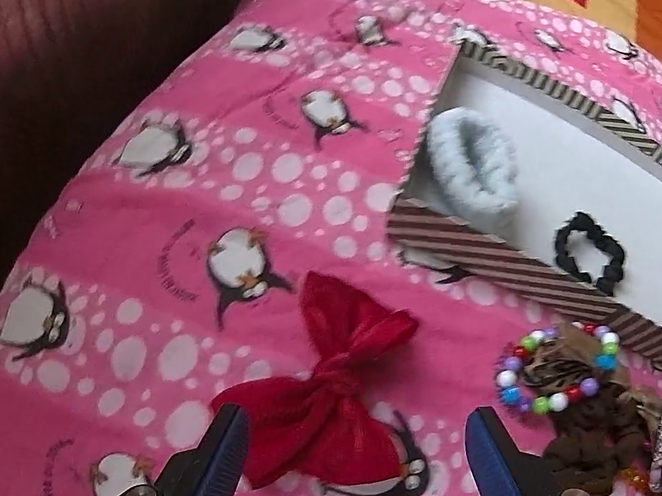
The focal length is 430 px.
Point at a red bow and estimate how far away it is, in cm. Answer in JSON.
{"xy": [323, 394], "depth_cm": 18.7}
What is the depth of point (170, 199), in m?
0.232
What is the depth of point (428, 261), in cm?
24.9
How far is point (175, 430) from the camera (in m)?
0.182
